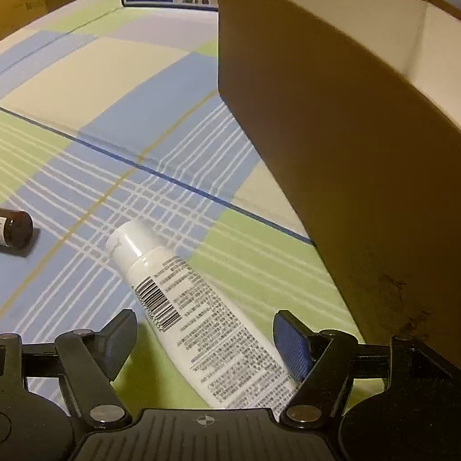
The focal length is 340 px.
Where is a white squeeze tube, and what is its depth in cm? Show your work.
Position in the image: (234, 368)
Opposite edges: (166, 352), (225, 297)
Apparent span = √((225 − 166)² + (352 − 297)²) = 81 px
Actual span ≈ 3.8 cm
Depth = focal length × actual span / apparent span = 340 × 3.8 / 81 = 16.0 cm
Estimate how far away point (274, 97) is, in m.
0.185
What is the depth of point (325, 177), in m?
0.159
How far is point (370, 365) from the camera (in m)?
0.081
